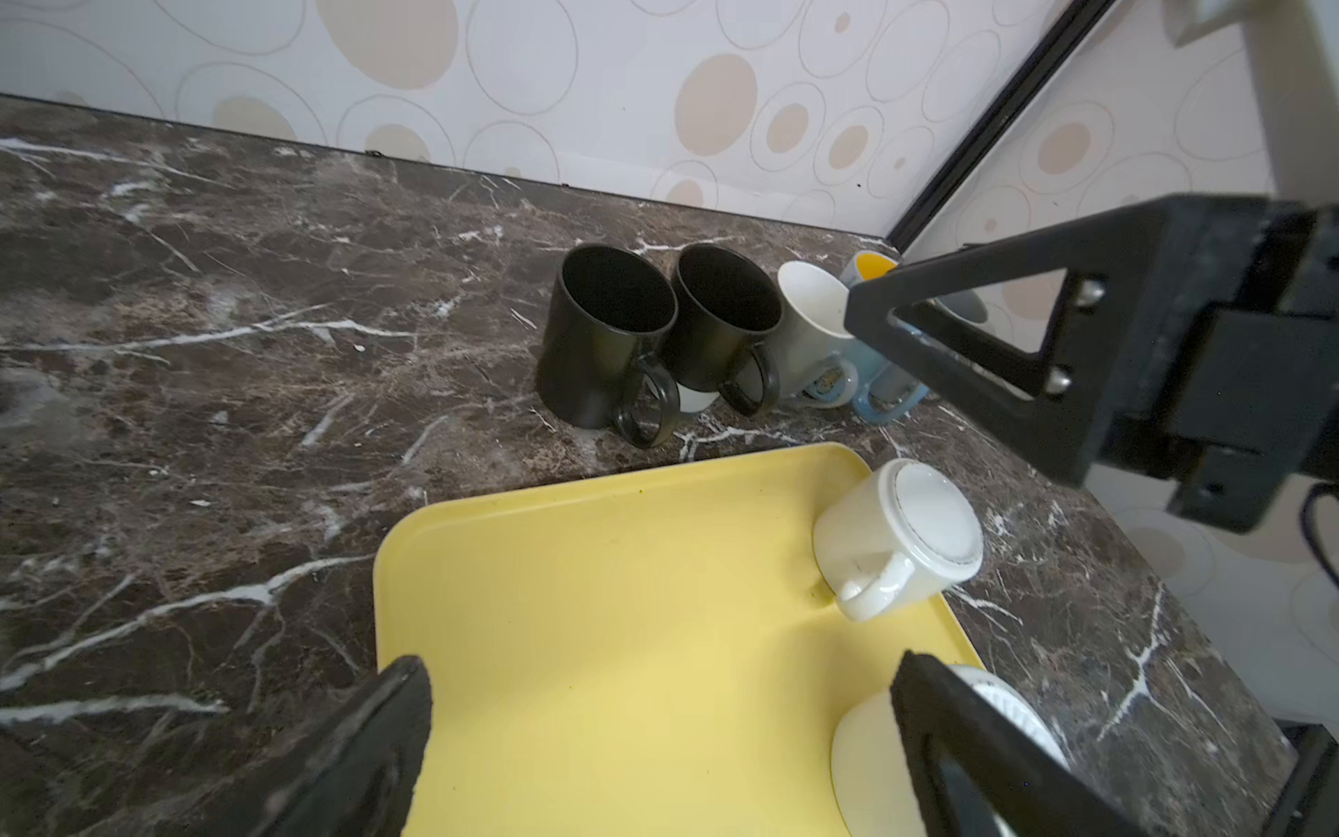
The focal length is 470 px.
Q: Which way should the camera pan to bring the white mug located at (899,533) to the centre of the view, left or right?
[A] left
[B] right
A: B
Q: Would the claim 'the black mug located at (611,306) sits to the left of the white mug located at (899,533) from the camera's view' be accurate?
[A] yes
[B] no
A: A
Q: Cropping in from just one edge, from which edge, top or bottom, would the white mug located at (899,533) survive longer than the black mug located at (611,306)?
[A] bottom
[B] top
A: B
